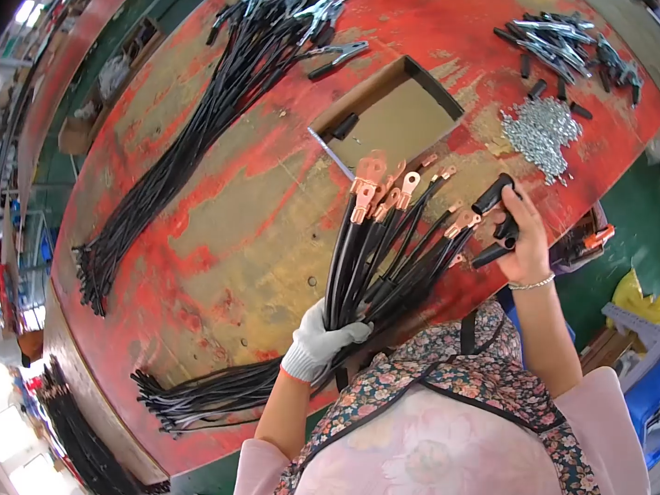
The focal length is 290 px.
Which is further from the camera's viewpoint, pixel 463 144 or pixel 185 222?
pixel 185 222

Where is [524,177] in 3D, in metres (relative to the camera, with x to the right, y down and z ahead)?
(0.379, -0.149, 0.460)

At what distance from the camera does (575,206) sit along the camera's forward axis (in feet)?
1.414

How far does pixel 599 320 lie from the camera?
1094 mm

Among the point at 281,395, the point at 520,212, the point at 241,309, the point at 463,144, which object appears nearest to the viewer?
the point at 520,212

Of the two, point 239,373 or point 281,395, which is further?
point 239,373

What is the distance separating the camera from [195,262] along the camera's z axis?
0.659 metres

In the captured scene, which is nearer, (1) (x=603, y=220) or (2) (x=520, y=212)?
(2) (x=520, y=212)

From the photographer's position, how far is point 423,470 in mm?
154

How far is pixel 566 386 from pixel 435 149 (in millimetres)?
466

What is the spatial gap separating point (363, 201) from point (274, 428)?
13.37 inches

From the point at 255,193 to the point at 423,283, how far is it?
1.295ft

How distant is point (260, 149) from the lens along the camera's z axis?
23.10 inches

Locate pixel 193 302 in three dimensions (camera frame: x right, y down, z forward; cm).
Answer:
(-35.8, 13.4, 67.3)

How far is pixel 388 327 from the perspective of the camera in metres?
0.532

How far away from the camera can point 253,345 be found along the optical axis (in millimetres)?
631

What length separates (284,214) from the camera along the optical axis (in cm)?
58.5

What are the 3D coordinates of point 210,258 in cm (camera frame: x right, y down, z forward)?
(-29.0, 2.3, 64.5)

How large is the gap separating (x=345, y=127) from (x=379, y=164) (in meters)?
0.331

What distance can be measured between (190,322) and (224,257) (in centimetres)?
22.2

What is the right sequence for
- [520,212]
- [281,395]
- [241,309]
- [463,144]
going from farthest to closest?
[241,309], [463,144], [281,395], [520,212]

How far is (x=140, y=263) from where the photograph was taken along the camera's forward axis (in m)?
0.719

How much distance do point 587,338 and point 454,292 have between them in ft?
5.608
